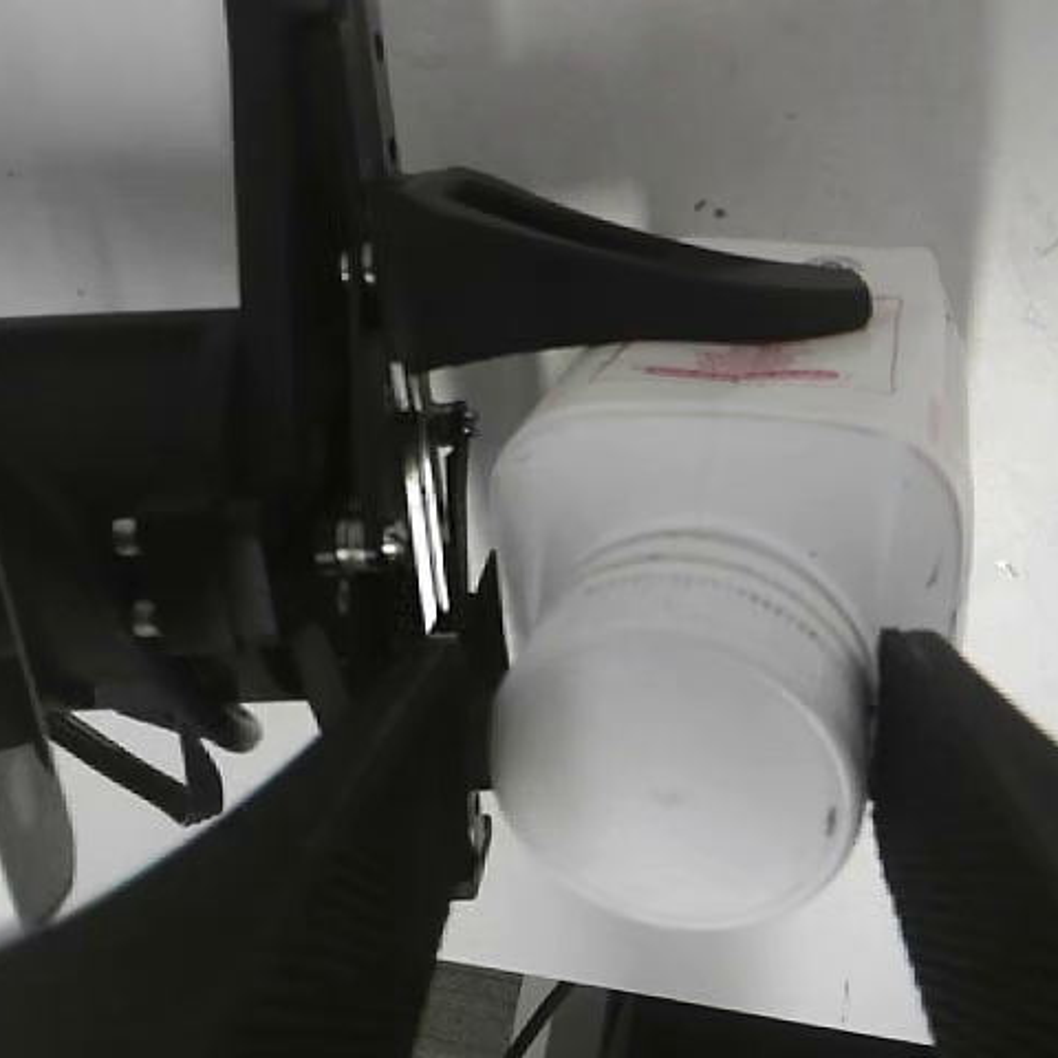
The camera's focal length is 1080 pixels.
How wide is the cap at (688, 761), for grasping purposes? Around 0.038 metres across.
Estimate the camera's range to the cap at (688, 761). 0.109 metres or so.
